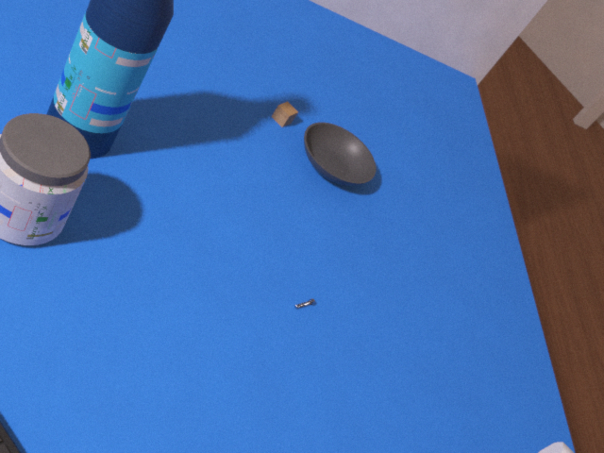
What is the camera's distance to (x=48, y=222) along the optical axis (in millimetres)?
747

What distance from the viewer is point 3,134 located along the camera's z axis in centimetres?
70.8

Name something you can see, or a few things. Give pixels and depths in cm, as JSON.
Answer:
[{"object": "bowl", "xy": [338, 154], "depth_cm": 110.3}, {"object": "cube", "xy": [284, 114], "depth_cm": 107.9}]

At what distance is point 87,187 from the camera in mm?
852

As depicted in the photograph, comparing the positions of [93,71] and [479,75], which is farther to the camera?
[479,75]

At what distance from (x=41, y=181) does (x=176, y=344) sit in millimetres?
198

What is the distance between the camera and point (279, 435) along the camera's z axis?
769 mm

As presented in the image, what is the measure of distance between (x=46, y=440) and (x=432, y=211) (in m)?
0.641

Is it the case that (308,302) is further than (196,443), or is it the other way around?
(308,302)

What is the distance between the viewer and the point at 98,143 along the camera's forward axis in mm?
867

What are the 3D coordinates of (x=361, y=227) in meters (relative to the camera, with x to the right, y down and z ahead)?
(0.075, 0.002, 1.032)

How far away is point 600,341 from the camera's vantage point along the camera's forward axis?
8.221ft

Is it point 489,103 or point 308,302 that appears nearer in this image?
point 308,302

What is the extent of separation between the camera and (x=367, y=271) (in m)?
0.983

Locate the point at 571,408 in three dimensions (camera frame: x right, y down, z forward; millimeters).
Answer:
(733, 494, 2230)

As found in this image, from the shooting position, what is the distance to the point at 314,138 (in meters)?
1.086

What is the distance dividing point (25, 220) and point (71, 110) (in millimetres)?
150

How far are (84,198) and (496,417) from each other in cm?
51.5
